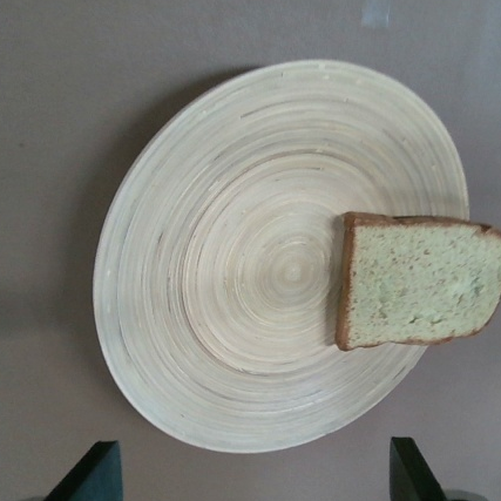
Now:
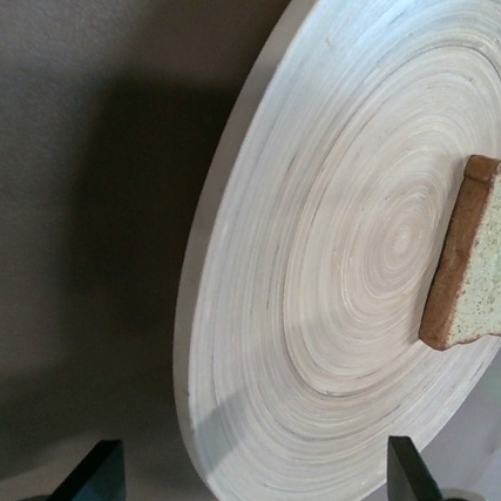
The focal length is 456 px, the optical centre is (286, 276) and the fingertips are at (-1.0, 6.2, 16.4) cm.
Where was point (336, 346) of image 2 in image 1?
[246, 340]
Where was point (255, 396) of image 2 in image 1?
[169, 360]
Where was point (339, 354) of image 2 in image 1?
[251, 346]
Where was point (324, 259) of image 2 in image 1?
[217, 285]
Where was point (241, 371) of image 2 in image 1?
[151, 343]
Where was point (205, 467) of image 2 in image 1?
[122, 387]
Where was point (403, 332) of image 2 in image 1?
[317, 336]
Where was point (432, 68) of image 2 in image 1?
[273, 170]
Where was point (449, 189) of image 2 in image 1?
[333, 236]
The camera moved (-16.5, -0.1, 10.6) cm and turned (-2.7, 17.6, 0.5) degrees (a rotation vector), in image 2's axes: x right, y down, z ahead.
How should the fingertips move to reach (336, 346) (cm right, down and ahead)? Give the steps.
In image 1: (246, 340)
Lens distortion: small
With the camera's turn undone = (246, 340) rotated by (2.7, -17.6, -0.5) degrees = (97, 323)
Disparity in x = 97 - 336 = -239 px
Pixels from centre = 97 - 286 = -189 px
Depth = (focal length · move right - pixels from centre · move ahead) / disparity = (456 · (-16.5) - (-189) · 10.6) / (-239) = (-7524 - (-2003.4)) / (-239) = -5520.6 / (-239) = 23.1 cm
Right of the camera = (x - centre x) · depth / focal length = (336 - 286) · 23.1 / 456 = 2.5 cm
Down from the camera = (y - centre y) · depth / focal length = (346 - 276) · 23.1 / 456 = 3.5 cm
From the fingertips = (right, down, depth) - fingertips = (2.5, 3.5, 23.1) - (-1.0, 6.2, 16.4) = (3.5, -2.7, 6.7) cm
Is that point where the fingertips would close? no
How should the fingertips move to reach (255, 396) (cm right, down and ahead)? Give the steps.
In image 1: (169, 360)
Lens distortion: small
With the camera's turn undone = (169, 360) rotated by (2.7, -17.6, -0.5) degrees = (4, 350)
Disparity in x = 4 - 255 = -251 px
Pixels from centre = 4 - 286 = -282 px
Depth = (focal length · move right - pixels from centre · move ahead) / disparity = (456 · (-16.5) - (-282) · 10.6) / (-251) = (-7524 - (-2989.2)) / (-251) = -4534.8 / (-251) = 18.1 cm
Right of the camera = (x - centre x) · depth / focal length = (255 - 286) · 18.1 / 456 = -1.2 cm
Down from the camera = (y - centre y) · depth / focal length = (396 - 276) · 18.1 / 456 = 4.8 cm
From the fingertips = (right, down, depth) - fingertips = (-1.2, 4.8, 18.1) - (-1.0, 6.2, 16.4) = (-0.2, -1.4, 1.7) cm
Is that point where the fingertips would close? no
